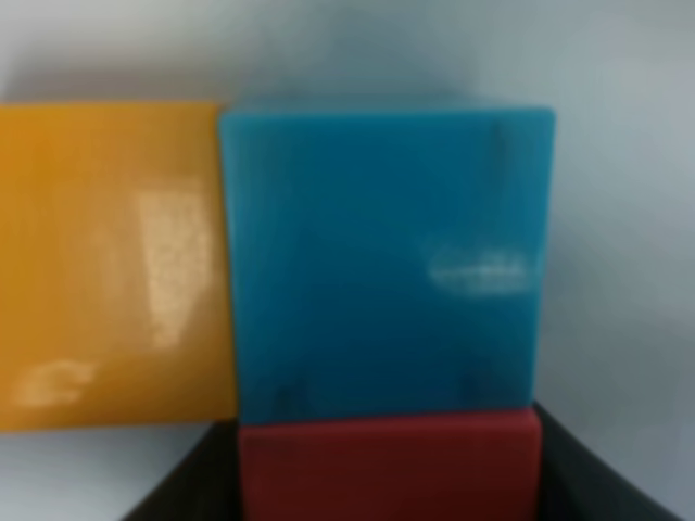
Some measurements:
What does the blue block at <387, 254> measure across, in inches?
Answer:
1.6 inches
Need depth of the red block at <389, 467> from the camera. Use inches.
Answer:
3.6 inches
Find the depth of the blue block at <387, 254>. Use inches.
Answer:
3.4 inches
